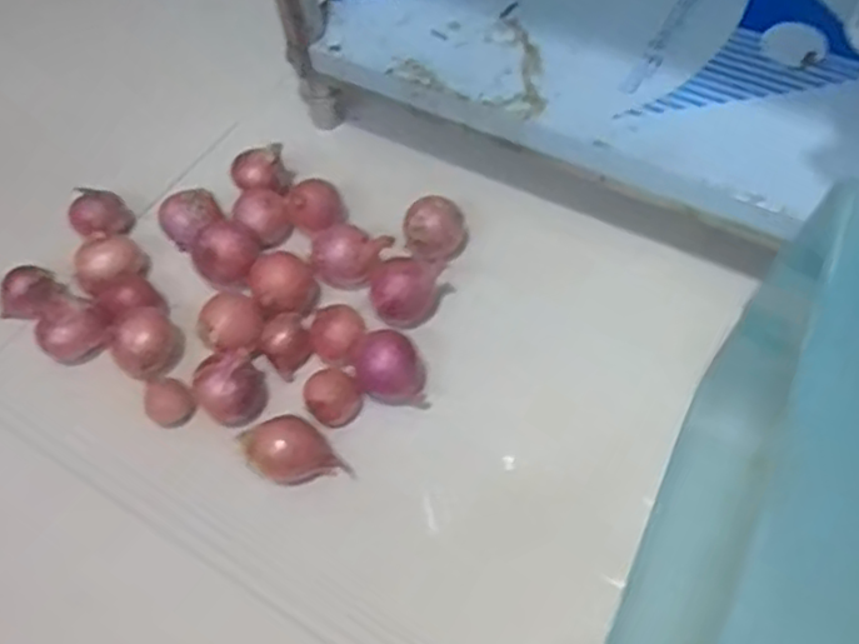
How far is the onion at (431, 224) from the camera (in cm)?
70.5
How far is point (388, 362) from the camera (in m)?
0.612
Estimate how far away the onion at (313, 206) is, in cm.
73.0
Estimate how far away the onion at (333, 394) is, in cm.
61.9
